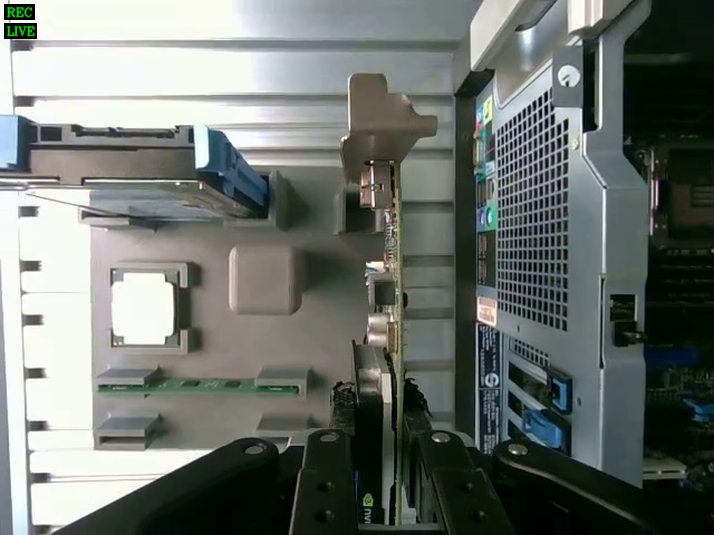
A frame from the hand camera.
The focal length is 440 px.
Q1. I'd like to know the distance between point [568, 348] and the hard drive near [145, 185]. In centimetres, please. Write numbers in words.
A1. Nineteen centimetres.

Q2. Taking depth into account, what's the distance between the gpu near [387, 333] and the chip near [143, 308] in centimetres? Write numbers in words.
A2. Twenty-two centimetres.

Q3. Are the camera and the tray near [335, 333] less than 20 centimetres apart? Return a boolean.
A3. False

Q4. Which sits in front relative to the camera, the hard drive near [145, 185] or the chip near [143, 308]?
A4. The hard drive.

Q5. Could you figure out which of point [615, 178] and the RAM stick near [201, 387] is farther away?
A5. The RAM stick near [201, 387].

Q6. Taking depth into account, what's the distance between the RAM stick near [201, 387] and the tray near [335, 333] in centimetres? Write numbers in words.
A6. Ten centimetres.

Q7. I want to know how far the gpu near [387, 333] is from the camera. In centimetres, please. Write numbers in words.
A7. Sixteen centimetres.

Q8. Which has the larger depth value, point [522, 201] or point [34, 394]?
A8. Point [34, 394].

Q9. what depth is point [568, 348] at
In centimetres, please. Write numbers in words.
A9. Nineteen centimetres.

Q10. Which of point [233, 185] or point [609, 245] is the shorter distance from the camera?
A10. Point [609, 245].

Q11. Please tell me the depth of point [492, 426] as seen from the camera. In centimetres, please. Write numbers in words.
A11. Thirty-two centimetres.

